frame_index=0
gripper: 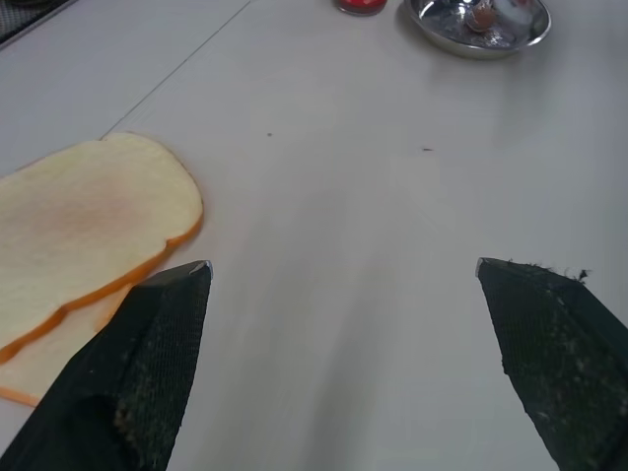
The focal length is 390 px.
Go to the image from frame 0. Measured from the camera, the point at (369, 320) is 22.3 cm away.
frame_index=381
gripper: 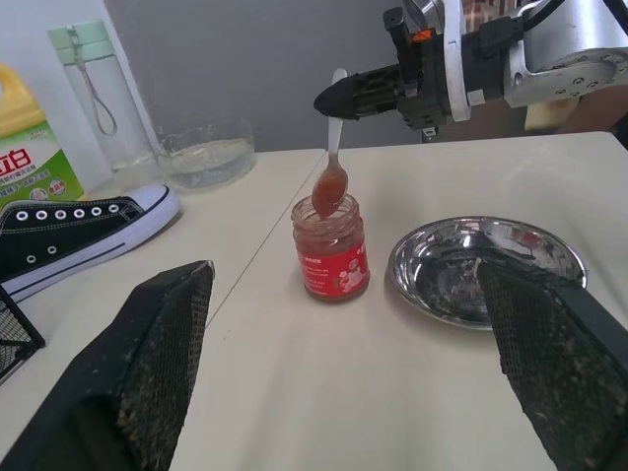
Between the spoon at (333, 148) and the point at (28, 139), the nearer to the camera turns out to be the spoon at (333, 148).
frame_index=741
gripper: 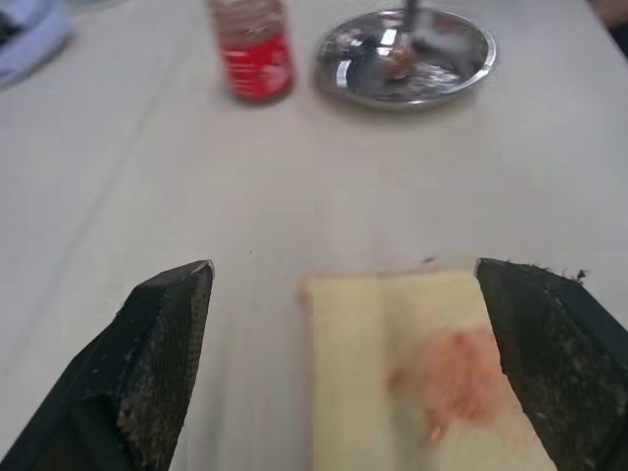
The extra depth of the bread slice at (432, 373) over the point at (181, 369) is 9.5 cm.
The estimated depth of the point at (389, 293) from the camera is 20.0 cm.
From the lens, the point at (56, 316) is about 22.3 cm away.
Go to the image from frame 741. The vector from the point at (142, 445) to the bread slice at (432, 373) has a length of 13.9 cm.
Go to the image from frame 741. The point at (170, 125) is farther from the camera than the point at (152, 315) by 25.7 cm.
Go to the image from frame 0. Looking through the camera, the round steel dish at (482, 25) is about 38.9 cm away.
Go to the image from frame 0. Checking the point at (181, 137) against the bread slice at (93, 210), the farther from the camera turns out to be the point at (181, 137).
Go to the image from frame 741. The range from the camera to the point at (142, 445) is 6.1 cm.
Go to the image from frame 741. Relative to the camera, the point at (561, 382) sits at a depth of 6.8 cm.
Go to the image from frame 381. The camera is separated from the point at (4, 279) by 38.8 cm.
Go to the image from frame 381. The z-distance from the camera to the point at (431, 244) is 34.0 cm.
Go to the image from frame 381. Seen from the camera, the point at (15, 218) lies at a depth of 40.1 cm.
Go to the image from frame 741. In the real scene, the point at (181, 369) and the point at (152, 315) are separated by 1.6 cm, point to point.
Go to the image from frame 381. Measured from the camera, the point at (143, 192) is 48.0 cm away.
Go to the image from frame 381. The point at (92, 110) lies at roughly 52.6 cm from the camera.
